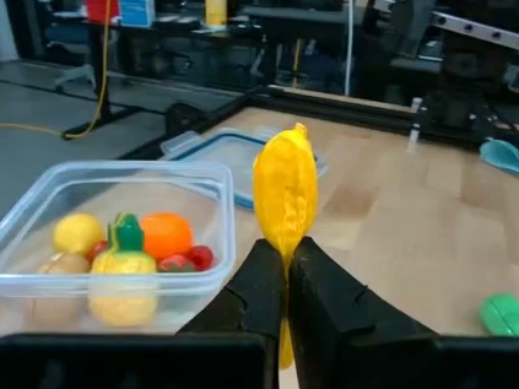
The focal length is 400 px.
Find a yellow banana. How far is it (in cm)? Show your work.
Pixel: (285, 167)
Endpoints: (285, 131), (285, 275)
Apparent size = 275 - 131 = 144 px
Physical size ≈ 3.3 cm
Distance from the camera = focal length * physical size / apparent size = 400 * 3.3 / 144 = 9.2 cm
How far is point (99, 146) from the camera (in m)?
2.63
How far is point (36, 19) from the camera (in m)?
4.17
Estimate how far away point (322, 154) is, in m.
0.58
